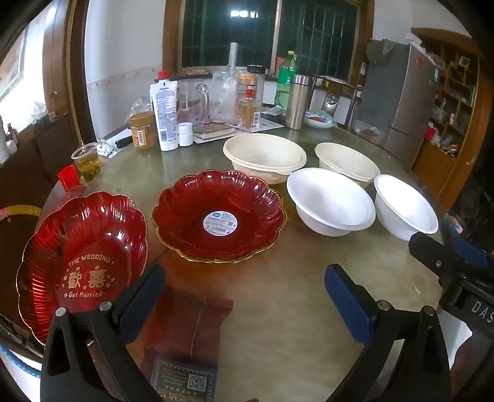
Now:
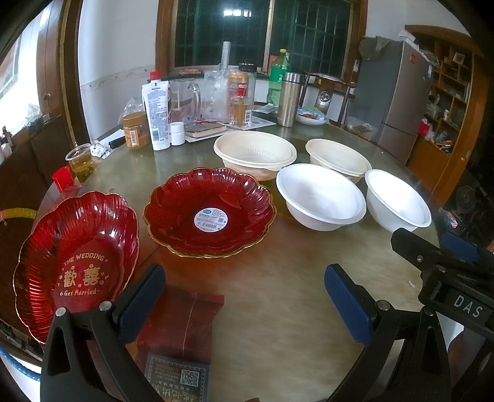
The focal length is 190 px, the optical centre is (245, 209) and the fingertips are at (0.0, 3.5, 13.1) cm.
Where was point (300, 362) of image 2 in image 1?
[306, 366]
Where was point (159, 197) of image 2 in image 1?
[167, 199]
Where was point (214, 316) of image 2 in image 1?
[222, 321]
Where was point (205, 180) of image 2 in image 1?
[214, 182]
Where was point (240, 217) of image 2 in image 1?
[250, 221]
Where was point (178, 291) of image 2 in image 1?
[186, 295]
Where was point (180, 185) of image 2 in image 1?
[189, 187]
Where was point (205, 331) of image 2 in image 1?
[213, 335]
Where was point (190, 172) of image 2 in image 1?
[199, 174]
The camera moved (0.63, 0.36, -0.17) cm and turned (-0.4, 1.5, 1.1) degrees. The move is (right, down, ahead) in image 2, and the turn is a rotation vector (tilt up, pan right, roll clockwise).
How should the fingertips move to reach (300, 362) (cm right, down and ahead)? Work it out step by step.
Match in image 1: (306, 366)
Lens distortion: too large to triangulate
Estimated depth: about 14.6 cm
Right of the camera: about 5.9 cm
Down from the camera: about 16.2 cm
From the fingertips = (right, down, depth) - fingertips = (5.9, 16.2, 14.6) - (0.0, 3.5, 13.1) = (5.9, 12.7, 1.5) cm
Between the fingers? no
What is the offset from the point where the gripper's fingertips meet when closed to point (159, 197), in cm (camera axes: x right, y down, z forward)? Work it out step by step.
Match in image 1: (167, 199)
Lens distortion: small
Without the rotation = (167, 199) rotated by (0.4, -1.5, -1.1) degrees = (161, 199)
Disparity in x = 161 - 159 = 2 px, too small to triangulate
Estimated depth: about 23.1 cm
Right of the camera: about -11.2 cm
Down from the camera: about -1.5 cm
From the fingertips = (right, down, depth) - fingertips = (-11.2, -1.5, 23.1) - (0.0, 3.5, 13.1) = (-11.2, -5.0, 10.0) cm
Between the fingers? no
